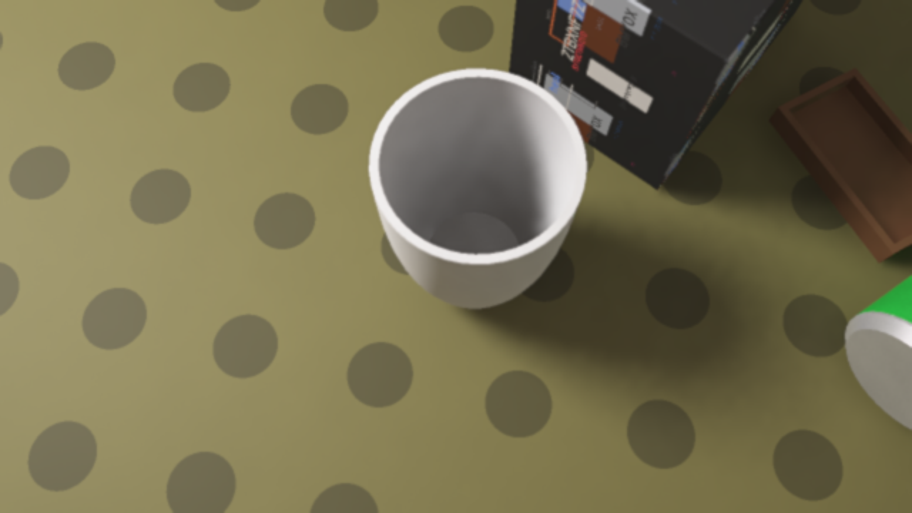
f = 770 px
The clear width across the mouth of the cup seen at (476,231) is 2.4 in.
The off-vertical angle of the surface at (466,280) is 1 degree.
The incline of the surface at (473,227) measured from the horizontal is 0 degrees.
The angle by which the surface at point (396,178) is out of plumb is 4 degrees.
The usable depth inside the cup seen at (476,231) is 3.2 in.
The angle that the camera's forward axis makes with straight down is 20 degrees.
